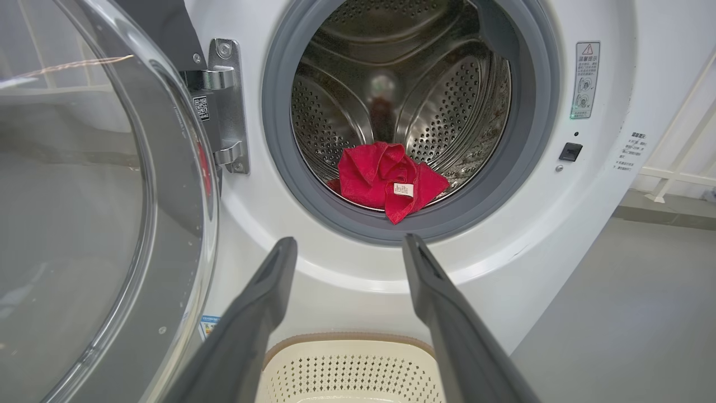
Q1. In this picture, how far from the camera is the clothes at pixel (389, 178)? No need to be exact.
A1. 43 centimeters

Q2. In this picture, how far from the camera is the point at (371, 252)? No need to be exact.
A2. 38 centimeters

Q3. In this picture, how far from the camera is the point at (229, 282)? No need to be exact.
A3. 37 centimeters

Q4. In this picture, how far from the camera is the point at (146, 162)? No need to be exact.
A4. 17 centimeters

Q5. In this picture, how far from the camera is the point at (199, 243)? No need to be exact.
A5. 16 centimeters

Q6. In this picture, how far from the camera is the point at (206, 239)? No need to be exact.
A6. 15 centimeters

